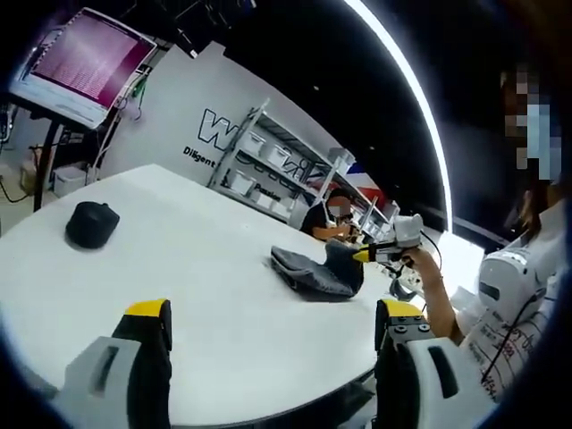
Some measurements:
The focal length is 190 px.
whats closer to the camera the table at (179, 295) or point (204, 163)
Use a full sentence. Checking the table at (179, 295) against point (204, 163), the one with less depth is the table at (179, 295).
I'd like to know the distance between the table at (179, 295) and point (242, 93). Round it. Use a full sentence. Between the table at (179, 295) and point (242, 93), the distance is 3.1 meters.
Point (234, 148) is how far from the camera? Round it. Use a full sentence. Point (234, 148) has a depth from the camera of 2.5 meters.
how far is it point (234, 148) to point (284, 119)
Round it. Use a full sentence. Measured point to point, point (234, 148) and point (284, 119) are 1.1 meters apart.
Quick one: depth of point (379, 213)? Round it. Use a full sentence. Point (379, 213) appears at a camera distance of 4.4 meters.
Please give distance of point (379, 213) from point (273, 105). Round it. Use a full sentence. Point (379, 213) and point (273, 105) sit about 3.6 meters from each other.
